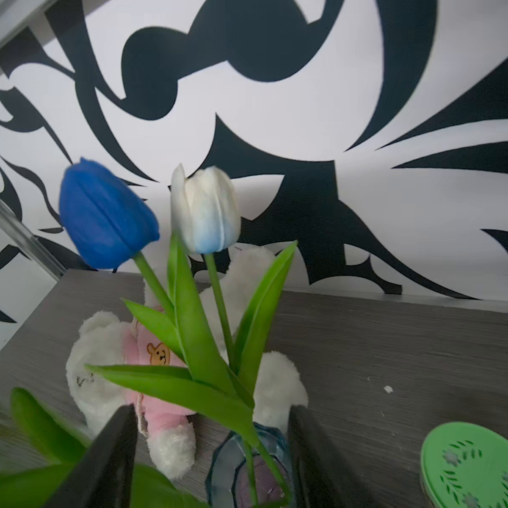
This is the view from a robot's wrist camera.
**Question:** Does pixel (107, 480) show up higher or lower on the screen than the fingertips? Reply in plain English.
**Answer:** In the image, pixel (107, 480) appears lower than the fingertips.

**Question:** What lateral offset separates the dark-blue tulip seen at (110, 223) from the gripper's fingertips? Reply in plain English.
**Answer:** Roughly 0.044 m left.

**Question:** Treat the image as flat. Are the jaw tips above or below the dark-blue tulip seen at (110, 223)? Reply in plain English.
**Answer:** The jaw tips appear below the dark-blue tulip seen at (110, 223) in the image.

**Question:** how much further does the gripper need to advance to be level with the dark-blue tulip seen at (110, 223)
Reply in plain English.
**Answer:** I'd say 0.039 m.

